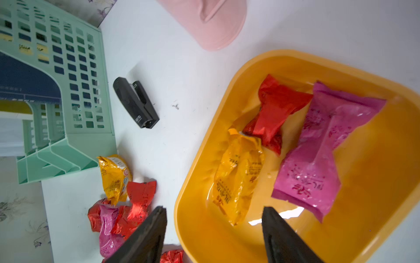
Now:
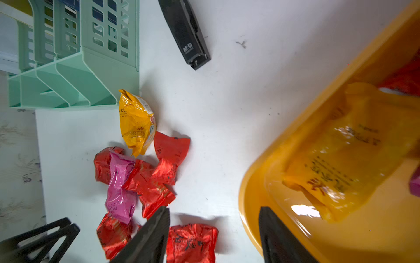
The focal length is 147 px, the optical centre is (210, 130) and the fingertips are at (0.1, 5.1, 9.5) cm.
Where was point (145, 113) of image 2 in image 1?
[119, 169]
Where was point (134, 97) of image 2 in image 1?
[108, 160]
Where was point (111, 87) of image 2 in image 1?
[92, 155]
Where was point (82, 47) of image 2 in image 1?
[66, 134]
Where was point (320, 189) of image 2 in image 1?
[221, 202]
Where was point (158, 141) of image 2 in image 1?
[130, 189]
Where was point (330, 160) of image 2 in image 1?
[225, 181]
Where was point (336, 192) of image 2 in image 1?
[228, 202]
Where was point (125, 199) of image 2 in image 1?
[115, 243]
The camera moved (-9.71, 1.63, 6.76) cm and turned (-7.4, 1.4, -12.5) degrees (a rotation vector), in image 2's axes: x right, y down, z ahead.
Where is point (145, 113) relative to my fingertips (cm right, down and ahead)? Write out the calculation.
Match in image 1: (119, 169)
Lens distortion: small
Corrected for the turn = (119, 169) rotated by (7.4, -1.4, 12.5) degrees = (111, 129)
Disparity in x = 111 − 145 = -34 px
Pixels from centre = 111 − 210 = -99 px
Depth = (focal length × move right − pixels from centre × move ahead) ÷ disparity = (147 × (-9.71) − (-99) × 6.76) ÷ (-34) = (-1427.37 − (-669.24)) ÷ (-34) = -758.13 ÷ (-34) = 22.3 cm
Right of the camera = (x − centre x) × depth ÷ focal length = (145 − 210) × 22.3 ÷ 147 = -9.9 cm
Down from the camera = (y − centre y) × depth ÷ focal length = (113 − 130) × 22.3 ÷ 147 = -2.6 cm
From the fingertips = (right, down, depth) − fingertips = (-9.9, -2.6, 22.3) − (0.1, 5.1, 9.5) = (-10.0, -7.7, 12.8) cm
If I closed now, would that point be between the fingertips? no
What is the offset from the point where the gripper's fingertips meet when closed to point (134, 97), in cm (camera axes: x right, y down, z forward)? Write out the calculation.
Match in image 1: (108, 160)
Lens distortion: small
Corrected for the turn = (108, 160) rotated by (7.4, -1.4, 12.5) degrees = (101, 118)
Disparity in x = 101 − 134 = -33 px
Pixels from centre = 101 − 210 = -109 px
Depth = (focal length × move right − pixels from centre × move ahead) ÷ disparity = (147 × (-9.71) − (-109) × 6.76) ÷ (-33) = (-1427.37 − (-736.84)) ÷ (-33) = -690.53 ÷ (-33) = 20.9 cm
Right of the camera ≈ -10.8 cm
Down from the camera ≈ -4.4 cm
From the fingertips = (right, down, depth) − fingertips = (-10.8, -4.4, 20.9) − (0.1, 5.1, 9.5) = (-10.9, -9.5, 11.4) cm
If I closed now, would that point be between the fingertips? no
